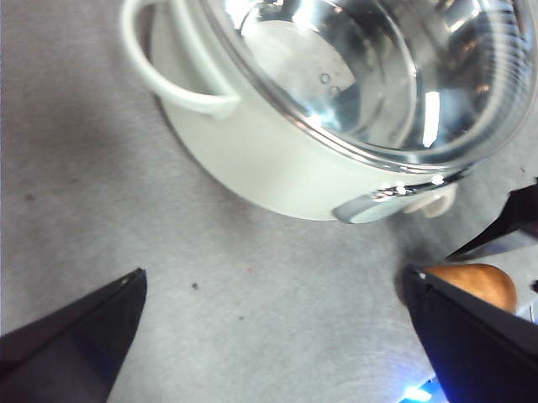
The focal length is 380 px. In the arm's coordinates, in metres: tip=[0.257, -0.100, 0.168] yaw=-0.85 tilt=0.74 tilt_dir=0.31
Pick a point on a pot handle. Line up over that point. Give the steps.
Pot handle: at (219, 107)
Spot straight below the gripper: (200, 303)
Offset right in the picture ≈ -0.014 m, after correcting for the viewing angle (in raw pixels, the point is right of the landing spot)
Offset up in the picture ≈ 0.088 m
Picture right, in the arm's axes = (cos(yaw), sin(yaw)) = (cos(-0.85), sin(-0.85)) = (0.660, -0.751)
Picture up, in the arm's axes = (-sin(yaw), cos(yaw)) = (0.751, 0.660)
Move = offset right * picture right + offset up * picture up = -0.014 * (0.660, -0.751) + 0.088 * (0.751, 0.660) = (0.057, 0.069) m
New position = tip + move = (0.257, -0.100) + (0.057, 0.069) = (0.314, -0.031) m
Length of the move = sqrt(0.057^2 + 0.069^2) = 0.089 m
Already lined up (within 0.02 m)? 0.089 >= 0.02, so no
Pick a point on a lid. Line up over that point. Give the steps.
Lid: at (408, 84)
Spot straight below the gripper: (200, 303)
Offset right in the picture ≈ 0.161 m
Offset up in the picture ≈ 0.182 m
Picture right, in the arm's axes = (cos(yaw), sin(yaw)) = (cos(-0.85), sin(-0.85)) = (0.660, -0.751)
Picture up, in the arm's axes = (-sin(yaw), cos(yaw)) = (0.751, 0.660)
Move = offset right * picture right + offset up * picture up = 0.161 * (0.660, -0.751) + 0.182 * (0.751, 0.660) = (0.243, -0.001) m
New position = tip + move = (0.257, -0.100) + (0.243, -0.001) = (0.500, -0.101) m
Length of the move = sqrt(0.243^2 + (-0.001)^2) = 0.243 m
Already lined up (within 0.02 m)? 0.243 >= 0.02, so no
